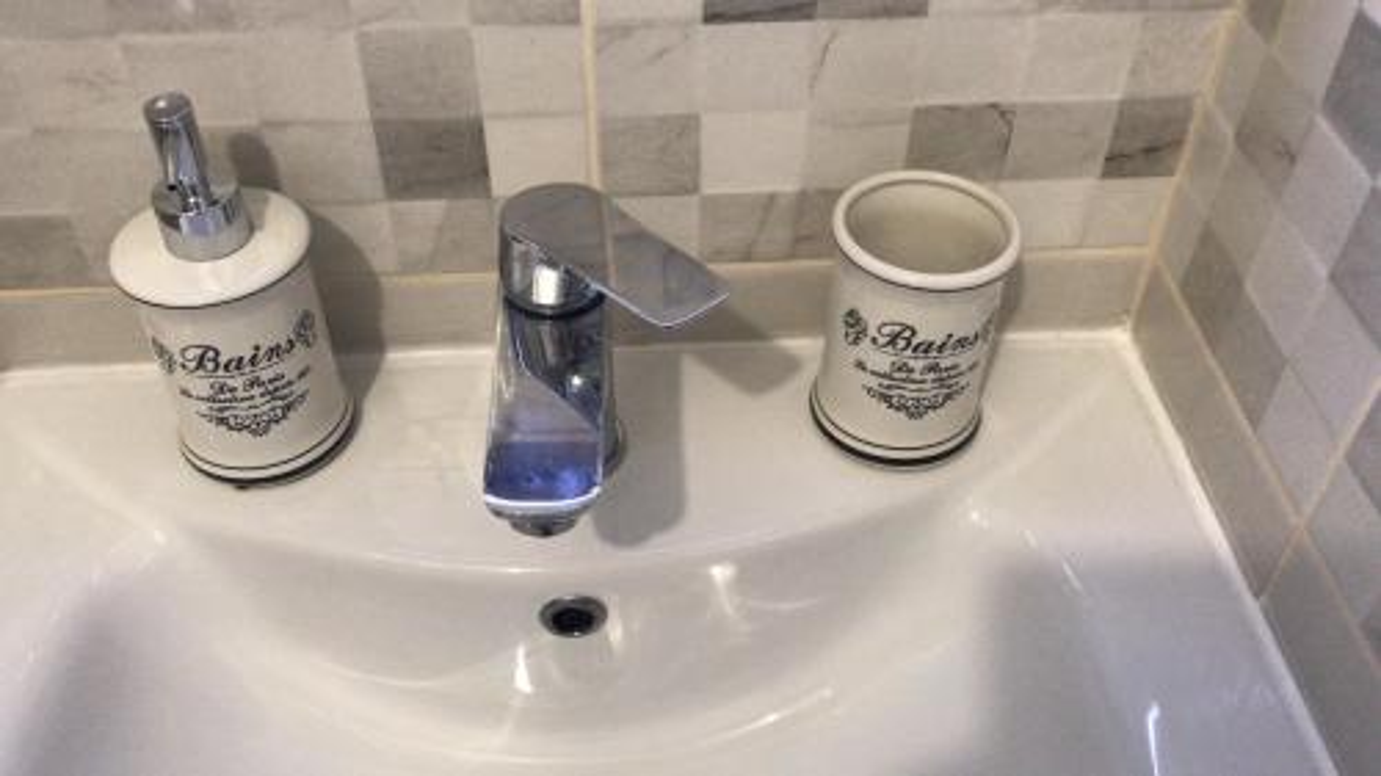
the soap dispenser actual length (inches) = 6
the soap dispenser breadth (inches) = 3
approx. length of the ceramic tumbler (inches) = 5
sensor-to-faucet lever handle distance (inches) = 29
object width the ceramic tumbler (inches) = 3
